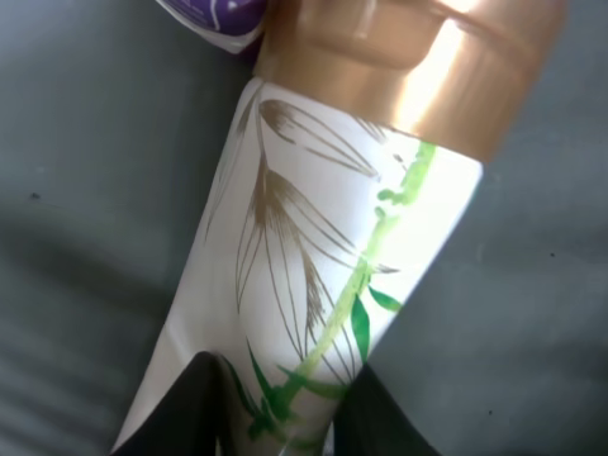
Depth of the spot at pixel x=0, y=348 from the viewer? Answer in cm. I'd estimate 12.2 centimetres.
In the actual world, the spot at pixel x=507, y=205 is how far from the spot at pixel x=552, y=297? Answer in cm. Looks like 2.8 centimetres.
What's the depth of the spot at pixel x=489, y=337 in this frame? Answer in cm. It's 11.8 centimetres away.
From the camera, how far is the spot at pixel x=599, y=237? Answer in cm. Around 11.2 centimetres.
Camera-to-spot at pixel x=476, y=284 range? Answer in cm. It's roughly 11.5 centimetres from the lens.
